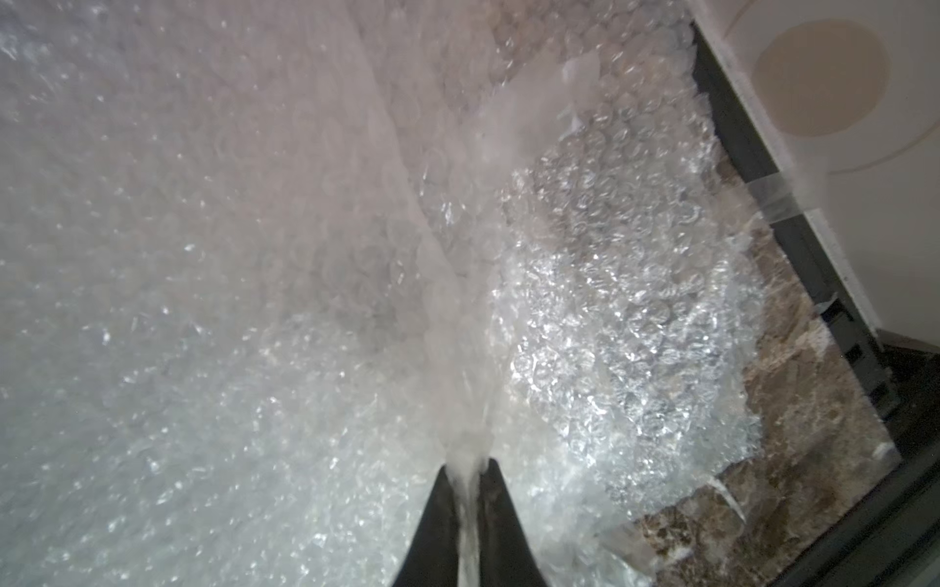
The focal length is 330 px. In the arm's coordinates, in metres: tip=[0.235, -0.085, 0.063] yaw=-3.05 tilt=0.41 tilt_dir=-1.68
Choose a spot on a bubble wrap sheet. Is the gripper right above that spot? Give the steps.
Bubble wrap sheet: pixel (370, 241)
Going straight down, the gripper lands at: (461, 415)
Offset right in the picture ~ -0.036 m
Offset up in the picture ~ 0.067 m
Picture right, in the arm's axes = (cos(yaw), sin(yaw)) = (cos(-3.05), sin(-3.05)) = (-0.996, -0.091)
Picture up, in the arm's axes = (-sin(yaw), cos(yaw)) = (0.091, -0.996)
Move = offset right * picture right + offset up * picture up = -0.036 * (-0.996, -0.091) + 0.067 * (0.091, -0.996) = (0.042, -0.063) m
Goal = tip + move = (0.235, -0.085) + (0.042, -0.063) = (0.277, -0.148) m
Distance to move = sqrt(0.042**2 + (-0.063)**2) = 0.076 m
Lined up (within 0.02 m)? 0.076 >= 0.02, so no
